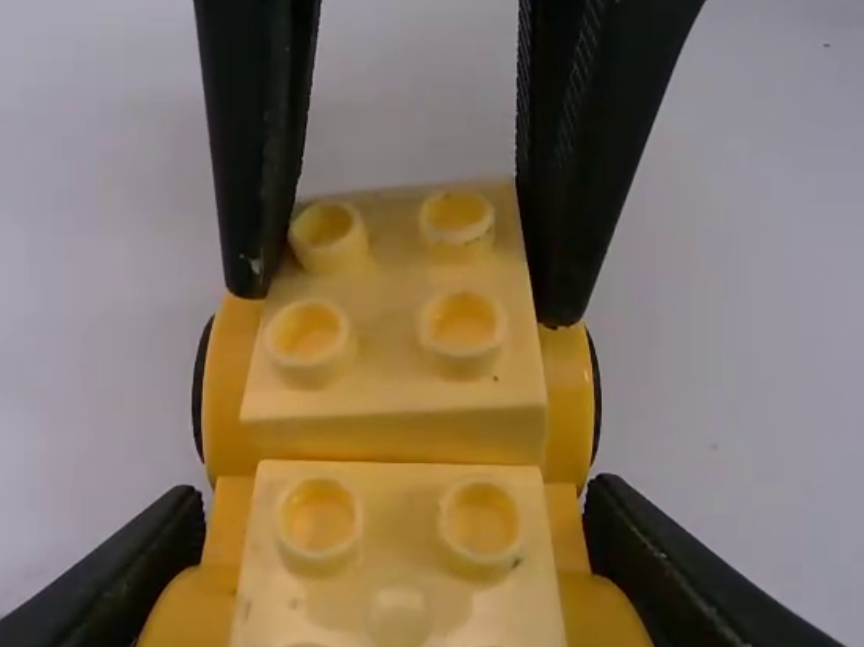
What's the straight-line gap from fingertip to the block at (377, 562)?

~3.3 cm.

